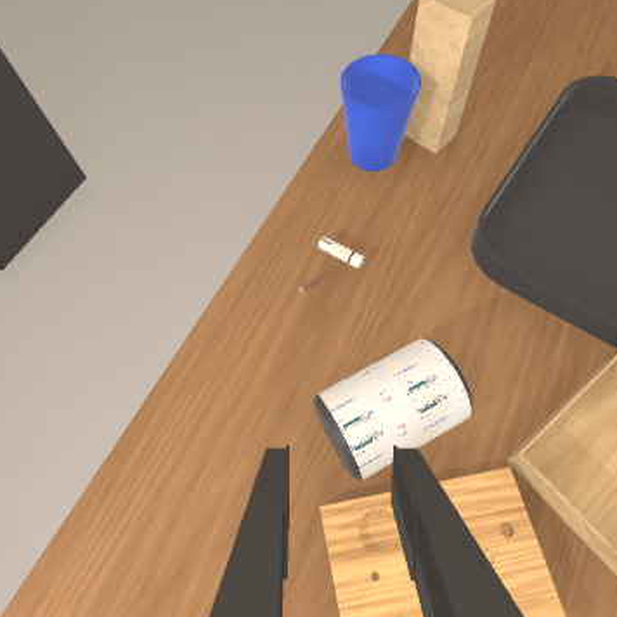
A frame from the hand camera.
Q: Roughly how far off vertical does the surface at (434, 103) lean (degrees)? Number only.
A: 0
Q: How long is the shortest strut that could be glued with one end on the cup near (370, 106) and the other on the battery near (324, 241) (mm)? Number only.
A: 105
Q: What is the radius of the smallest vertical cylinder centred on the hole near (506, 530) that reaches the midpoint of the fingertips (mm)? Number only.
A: 131
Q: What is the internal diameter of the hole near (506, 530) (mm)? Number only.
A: 10
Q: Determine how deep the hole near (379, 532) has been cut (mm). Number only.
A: 5
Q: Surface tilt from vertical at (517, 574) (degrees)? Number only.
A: 90
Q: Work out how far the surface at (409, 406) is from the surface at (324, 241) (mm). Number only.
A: 203
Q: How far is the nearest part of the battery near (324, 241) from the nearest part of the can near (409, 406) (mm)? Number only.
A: 105
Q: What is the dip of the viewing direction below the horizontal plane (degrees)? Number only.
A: 65
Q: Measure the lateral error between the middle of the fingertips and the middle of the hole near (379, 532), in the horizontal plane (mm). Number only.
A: 34
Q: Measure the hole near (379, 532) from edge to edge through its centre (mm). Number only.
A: 32
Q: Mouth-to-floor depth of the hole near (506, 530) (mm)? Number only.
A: 7
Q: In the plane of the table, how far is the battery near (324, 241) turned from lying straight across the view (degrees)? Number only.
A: 33
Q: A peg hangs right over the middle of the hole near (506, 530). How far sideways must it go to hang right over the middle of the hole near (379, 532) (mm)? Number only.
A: 97
